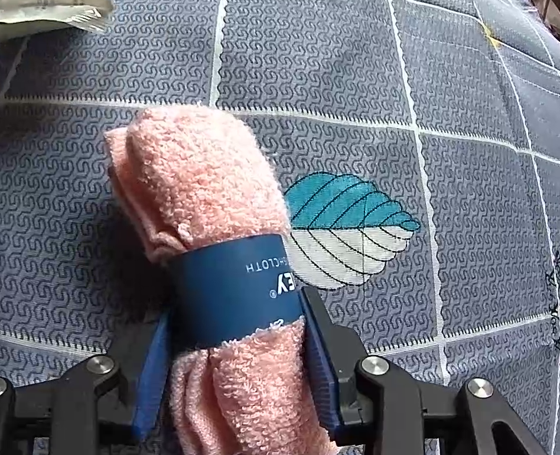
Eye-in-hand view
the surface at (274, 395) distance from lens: 9.6 cm
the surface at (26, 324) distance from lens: 10.8 cm
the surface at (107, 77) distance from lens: 14.4 cm
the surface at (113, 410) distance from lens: 6.8 cm
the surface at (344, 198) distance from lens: 15.6 cm
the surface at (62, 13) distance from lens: 11.1 cm
